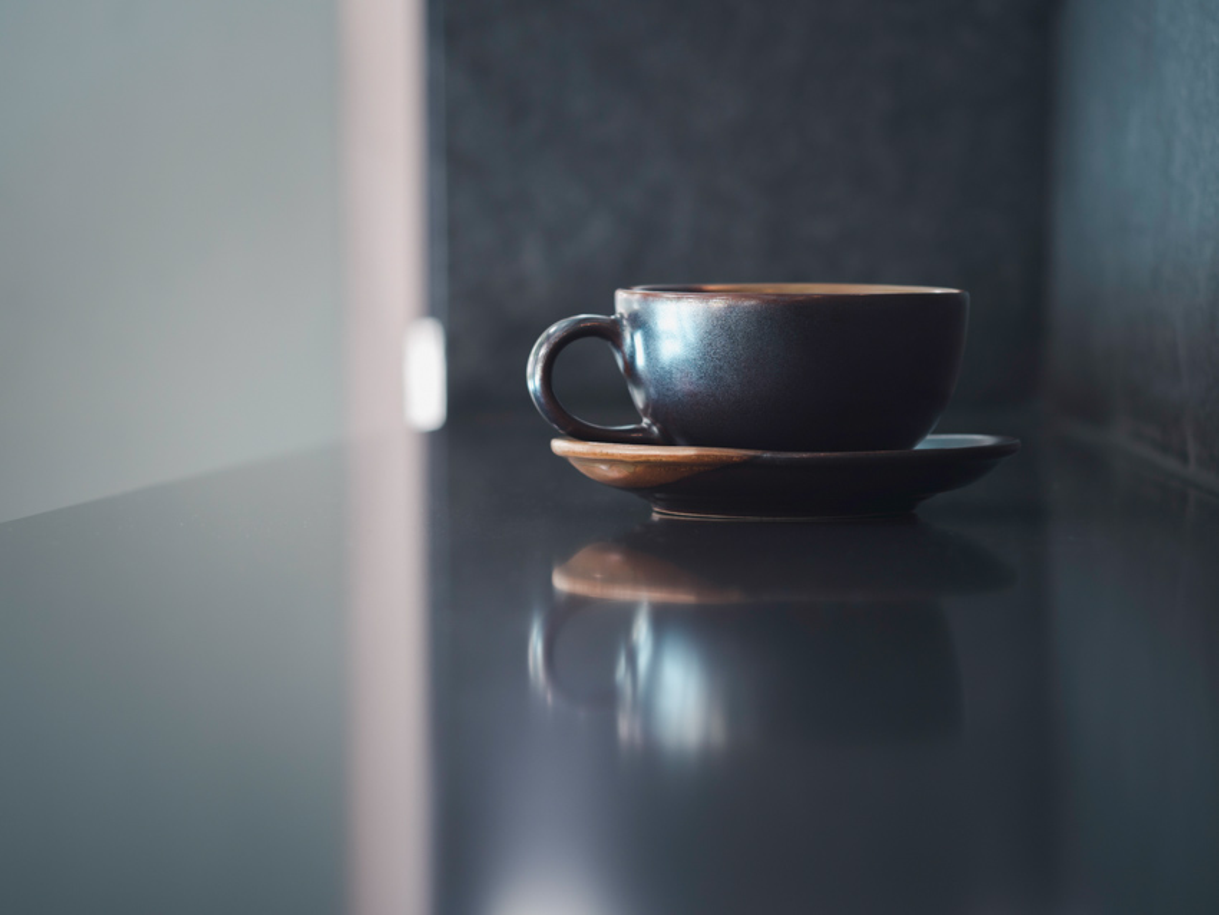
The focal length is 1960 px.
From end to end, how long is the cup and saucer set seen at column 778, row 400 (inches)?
Approx. 5.8 inches

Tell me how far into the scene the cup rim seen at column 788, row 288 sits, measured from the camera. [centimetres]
Approx. 70.4 centimetres

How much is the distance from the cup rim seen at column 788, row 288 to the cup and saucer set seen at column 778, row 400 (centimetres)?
Approx. 12.1 centimetres

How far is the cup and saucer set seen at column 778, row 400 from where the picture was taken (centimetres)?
Approx. 59.2 centimetres

